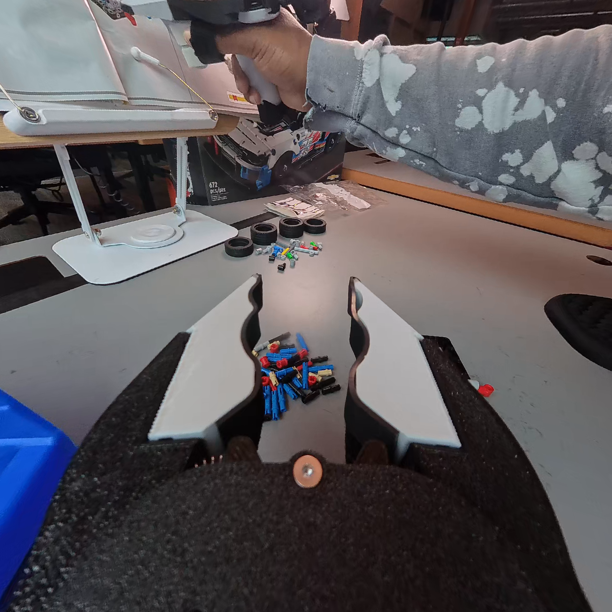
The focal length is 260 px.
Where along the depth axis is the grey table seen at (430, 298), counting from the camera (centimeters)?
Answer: 33.4
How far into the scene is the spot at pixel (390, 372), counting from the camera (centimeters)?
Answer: 7.9
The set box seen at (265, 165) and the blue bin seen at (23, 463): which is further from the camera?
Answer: set box
